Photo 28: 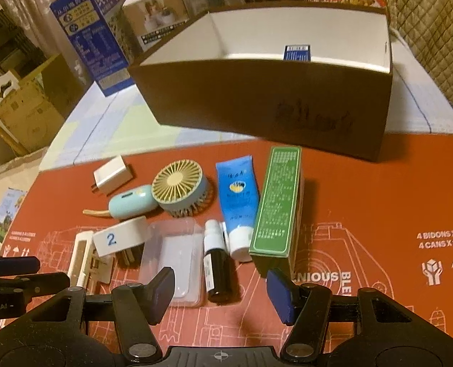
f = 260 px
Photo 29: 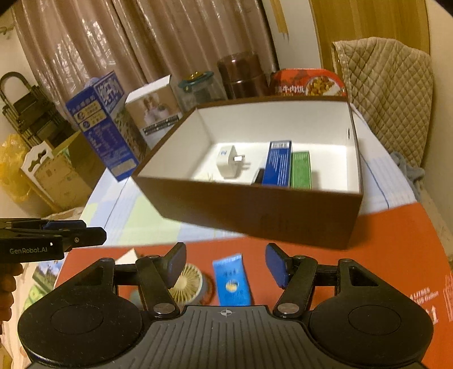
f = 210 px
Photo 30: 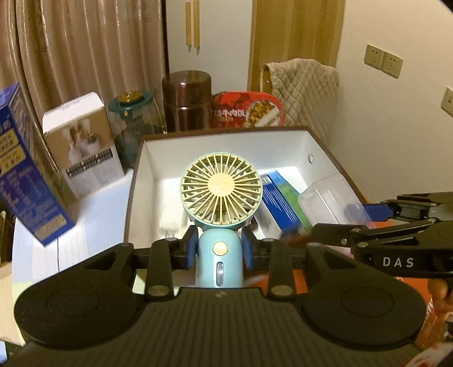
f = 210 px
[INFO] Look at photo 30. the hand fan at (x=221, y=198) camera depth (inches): 5.8
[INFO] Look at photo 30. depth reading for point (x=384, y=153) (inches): 28.0
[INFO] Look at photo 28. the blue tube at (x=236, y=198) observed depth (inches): 11.4
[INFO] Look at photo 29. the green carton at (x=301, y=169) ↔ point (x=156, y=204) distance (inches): 10.0
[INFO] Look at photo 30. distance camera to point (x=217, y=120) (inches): 21.1
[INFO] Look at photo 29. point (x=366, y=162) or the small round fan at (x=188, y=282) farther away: point (x=366, y=162)
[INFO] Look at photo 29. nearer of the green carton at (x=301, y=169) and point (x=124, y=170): green carton at (x=301, y=169)
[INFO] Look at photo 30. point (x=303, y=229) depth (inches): 11.9
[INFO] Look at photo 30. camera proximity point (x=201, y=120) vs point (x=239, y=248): point (x=239, y=248)
